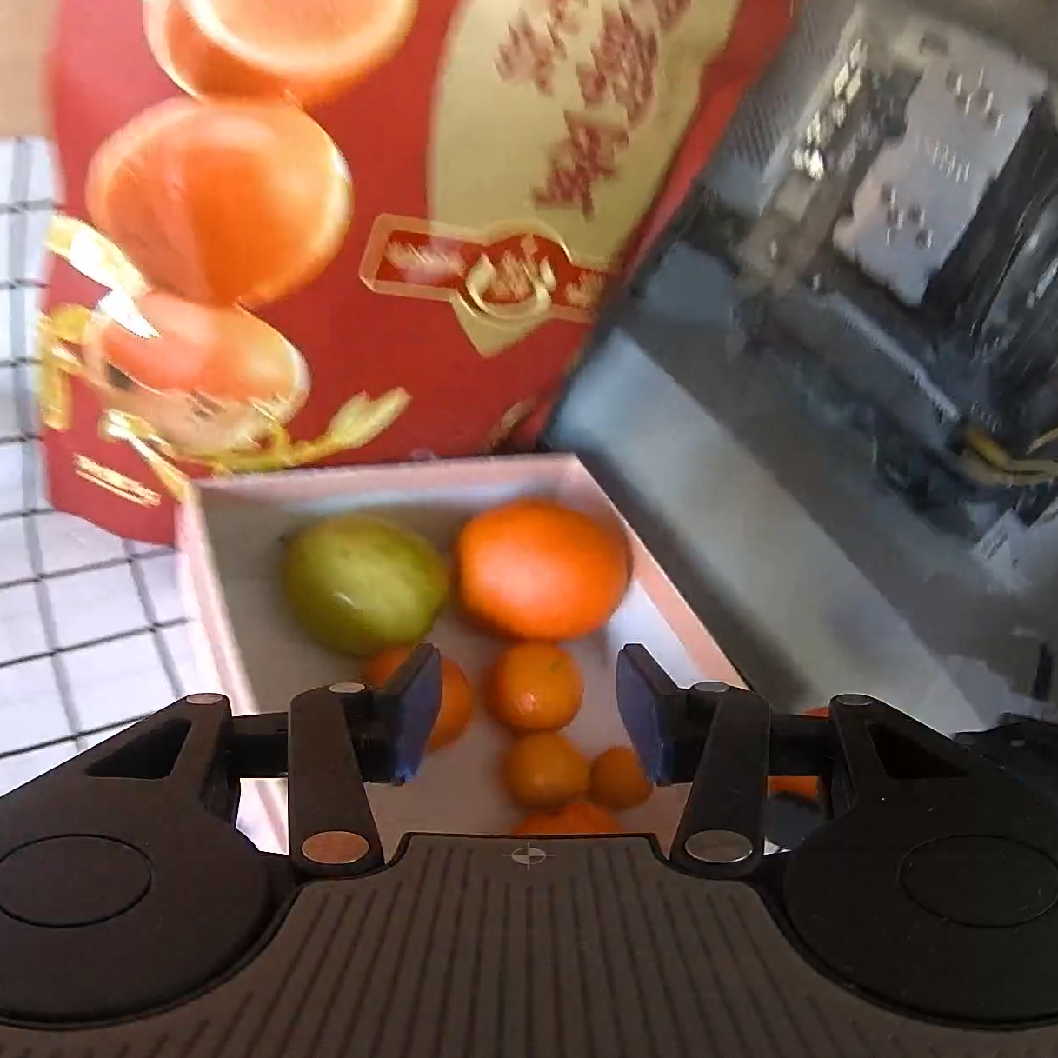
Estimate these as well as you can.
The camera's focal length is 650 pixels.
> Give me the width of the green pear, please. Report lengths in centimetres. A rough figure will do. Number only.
7
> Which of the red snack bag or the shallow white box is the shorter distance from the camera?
red snack bag
